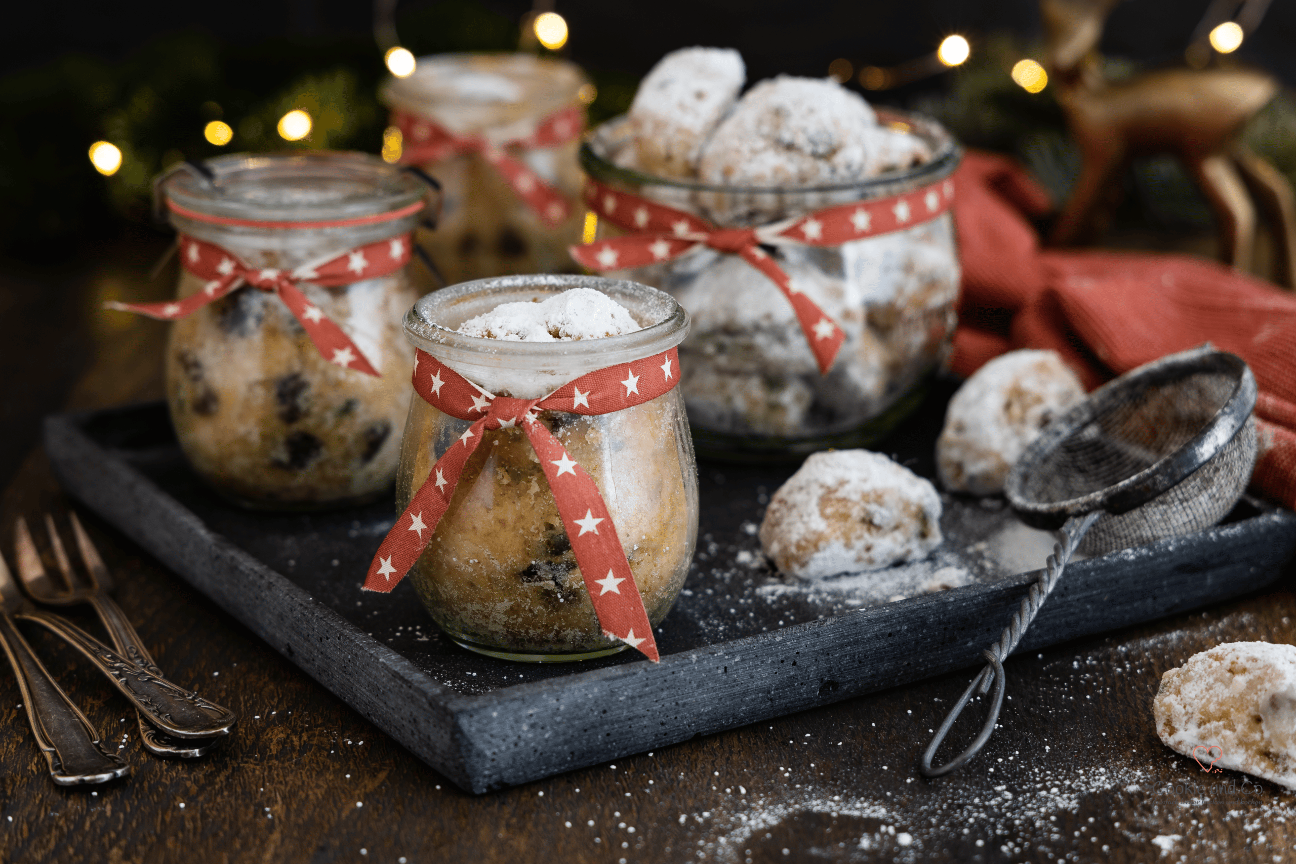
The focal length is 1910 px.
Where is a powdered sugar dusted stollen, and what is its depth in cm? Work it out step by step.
Position in the image: (850, 516)
Endpoints: (761, 529), (940, 503)
Size in pixels = sqrt((940 - 761)**2 + (529 - 503)**2) = 181 px
Physical size ~ 4.6 cm
Distance = focal length * physical size / size in pixels = 1910 * 4.6 / 181 = 48.5 cm
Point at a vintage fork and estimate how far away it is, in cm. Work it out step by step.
Position in the image: (105, 614)
Endpoints: (22, 518), (193, 756)
Size in pixels = sqrt((193 - 22)**2 + (756 - 518)**2) = 293 px
Physical size ~ 7.6 cm
Distance = focal length * physical size / size in pixels = 1910 * 7.6 / 293 = 49.5 cm
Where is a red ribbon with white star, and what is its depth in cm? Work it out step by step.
Position in the image: (802, 231)
Endpoints: (572, 246), (942, 212)
Size in pixels = sqrt((942 - 572)**2 + (246 - 212)**2) = 372 px
Physical size ~ 10.4 cm
Distance = focal length * physical size / size in pixels = 1910 * 10.4 / 372 = 53.4 cm
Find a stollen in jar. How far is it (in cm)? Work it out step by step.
Position in the image: (543, 477)
Endpoints: (540, 661), (551, 275)
Size in pixels = sqrt((551 - 540)**2 + (661 - 275)**2) = 386 px
Physical size ~ 8.8 cm
Distance = focal length * physical size / size in pixels = 1910 * 8.8 / 386 = 43.5 cm
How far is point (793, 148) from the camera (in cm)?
52.3
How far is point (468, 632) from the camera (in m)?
0.446
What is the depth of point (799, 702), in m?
0.443
